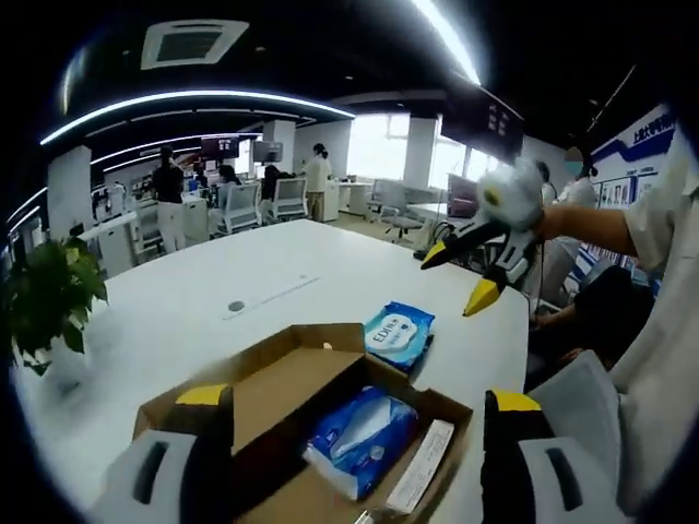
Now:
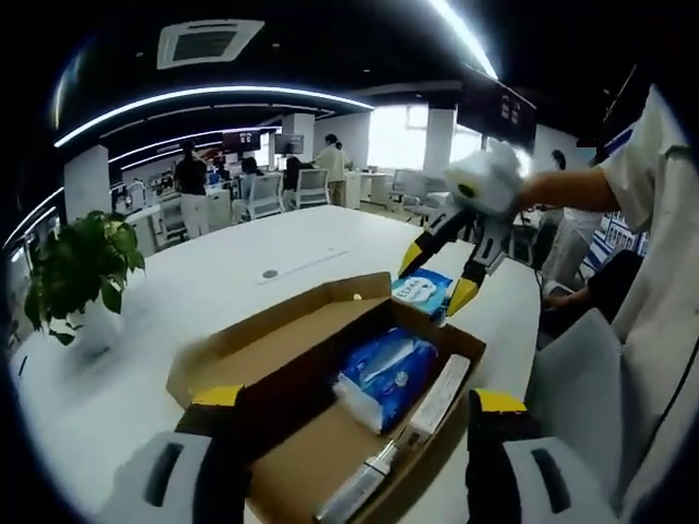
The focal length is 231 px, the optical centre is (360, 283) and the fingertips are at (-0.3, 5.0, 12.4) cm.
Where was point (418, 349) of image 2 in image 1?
[396, 418]
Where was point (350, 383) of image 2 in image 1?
[320, 456]
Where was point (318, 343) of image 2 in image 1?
[281, 418]
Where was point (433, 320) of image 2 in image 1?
[412, 370]
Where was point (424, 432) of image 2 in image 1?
[401, 512]
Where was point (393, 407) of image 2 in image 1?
[369, 479]
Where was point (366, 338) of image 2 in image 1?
[337, 402]
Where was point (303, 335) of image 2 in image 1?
[268, 399]
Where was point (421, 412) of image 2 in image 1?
[397, 492]
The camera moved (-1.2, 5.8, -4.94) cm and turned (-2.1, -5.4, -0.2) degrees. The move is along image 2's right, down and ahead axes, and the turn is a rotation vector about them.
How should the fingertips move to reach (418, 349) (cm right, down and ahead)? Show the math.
Match in image 1: (396, 418)
Lens distortion: too large to triangulate
Depth ≈ 27.1 cm
Right of the camera ≈ 7.2 cm
Down from the camera ≈ 8.2 cm
From the fingertips = (right, down, depth) - fingertips = (7.2, 8.2, 27.1) - (-0.3, 5.0, 12.4) = (7.5, 3.2, 14.7) cm
If I closed now, would that point be between the fingertips? no
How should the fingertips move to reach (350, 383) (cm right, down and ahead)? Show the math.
Match in image 1: (320, 456)
Lens distortion: too large to triangulate
Depth ≈ 25.0 cm
Right of the camera ≈ -1.2 cm
Down from the camera ≈ 11.6 cm
From the fingertips = (right, down, depth) - fingertips = (-1.2, 11.6, 25.0) - (-0.3, 5.0, 12.4) = (-0.9, 6.6, 12.6) cm
If I closed now, would that point be between the fingertips? no
